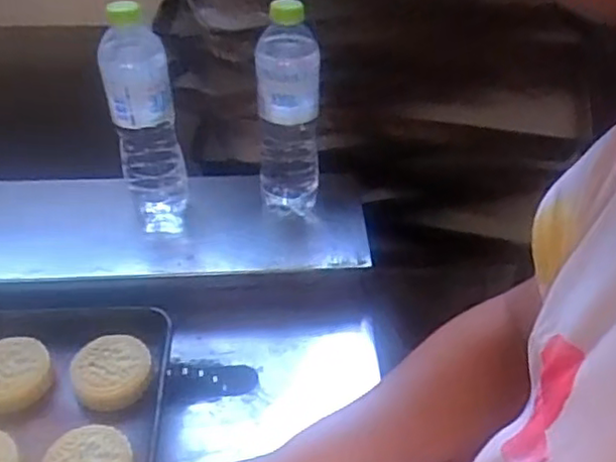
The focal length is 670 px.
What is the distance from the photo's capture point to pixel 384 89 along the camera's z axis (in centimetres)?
95.3

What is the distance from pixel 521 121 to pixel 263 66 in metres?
0.52

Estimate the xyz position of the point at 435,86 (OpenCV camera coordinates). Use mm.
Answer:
(185, -211, 976)

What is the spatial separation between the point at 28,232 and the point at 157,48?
26.7 cm

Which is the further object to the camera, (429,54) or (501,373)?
(429,54)

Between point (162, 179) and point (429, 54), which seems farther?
point (429, 54)

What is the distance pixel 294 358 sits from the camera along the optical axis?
668 millimetres

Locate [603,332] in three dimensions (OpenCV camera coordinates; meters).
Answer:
(0.112, 0.038, 0.249)

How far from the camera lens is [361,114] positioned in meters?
0.94

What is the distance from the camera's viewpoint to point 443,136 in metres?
0.92

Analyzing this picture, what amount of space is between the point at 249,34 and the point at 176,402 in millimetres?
420

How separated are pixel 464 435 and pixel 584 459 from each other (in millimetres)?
223

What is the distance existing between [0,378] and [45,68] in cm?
74.2

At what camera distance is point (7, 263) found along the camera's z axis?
76.8 cm

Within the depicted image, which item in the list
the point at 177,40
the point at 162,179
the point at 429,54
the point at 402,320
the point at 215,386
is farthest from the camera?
the point at 402,320

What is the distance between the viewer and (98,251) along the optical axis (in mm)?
765

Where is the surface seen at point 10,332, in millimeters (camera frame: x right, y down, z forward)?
(-282, 96, 643)

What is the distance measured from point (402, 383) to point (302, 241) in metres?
0.32

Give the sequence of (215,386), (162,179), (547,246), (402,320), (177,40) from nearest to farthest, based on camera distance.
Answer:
(547,246)
(215,386)
(162,179)
(177,40)
(402,320)

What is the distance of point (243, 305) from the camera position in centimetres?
72.2

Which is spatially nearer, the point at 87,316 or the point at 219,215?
the point at 87,316

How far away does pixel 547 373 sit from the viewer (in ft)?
0.89

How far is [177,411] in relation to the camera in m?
0.62
